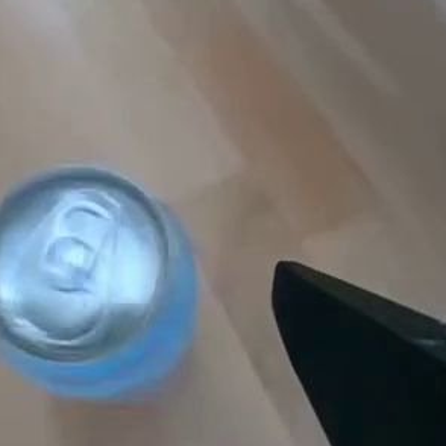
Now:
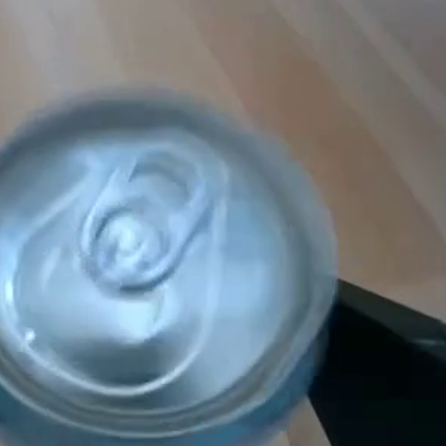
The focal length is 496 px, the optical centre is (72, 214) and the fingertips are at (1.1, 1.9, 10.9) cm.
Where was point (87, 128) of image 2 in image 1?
[43, 189]
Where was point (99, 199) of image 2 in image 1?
[48, 239]
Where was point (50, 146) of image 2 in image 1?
[24, 201]
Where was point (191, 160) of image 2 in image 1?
[100, 207]
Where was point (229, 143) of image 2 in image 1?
[124, 189]
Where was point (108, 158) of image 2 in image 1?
[53, 211]
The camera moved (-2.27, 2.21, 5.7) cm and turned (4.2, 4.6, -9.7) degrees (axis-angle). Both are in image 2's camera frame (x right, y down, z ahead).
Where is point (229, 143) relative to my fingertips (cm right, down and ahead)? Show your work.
Match in image 1: (124, 189)
Lens distortion: small
Without the rotation = (124, 189) rotated by (-4.2, -4.6, 9.7) degrees = (85, 231)
Shift in x = 85 − 229 = -144 px
Pixels from centre = 85 − 72 = 13 px
Depth = (focal length × move right − pixels from centre × move ahead) / shift = (496 × (-2.27) − 13 × 5.7) / (-144) = (-1125.92 − 74.1) / (-144) = -1200.02 / (-144) = 8.3 cm
Right of the camera = (x − centre x) × depth / focal length = (229 − 72) × 8.3 / 496 = 2.6 cm
Down from the camera = (y − centre y) × depth / focal length = (143 − 214) × 8.3 / 496 = -1.2 cm
Offset = (right, down, depth) − fingertips = (2.6, -1.2, 8.3) − (1.1, 1.9, 10.9) = (1.5, -3.1, -2.6) cm
Between the fingers? no
